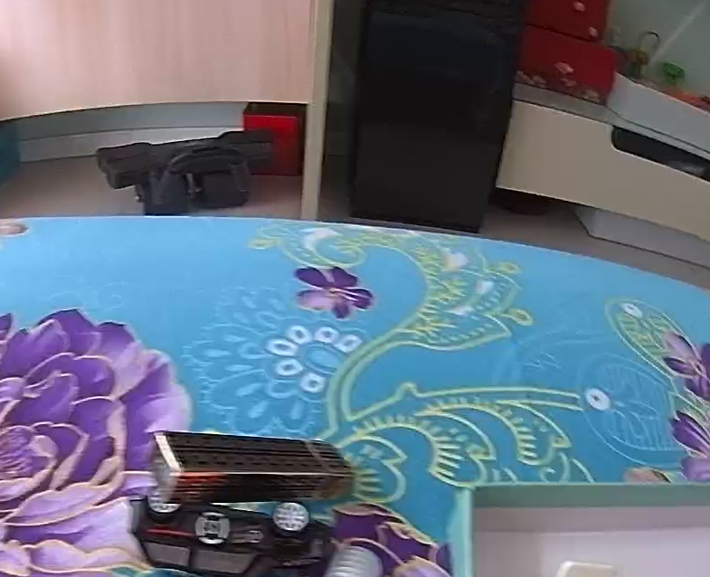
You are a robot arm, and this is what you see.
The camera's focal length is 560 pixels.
What's the camera depth reading for the spot at pixel (449, 454)?
Answer:
0.238 m
need distance the spot at pixel (485, 175) to the spot at pixel (33, 231)
Answer:
1.076 m
Could you estimate how far the spot at pixel (33, 231) is from the camera?
Answer:
0.352 m
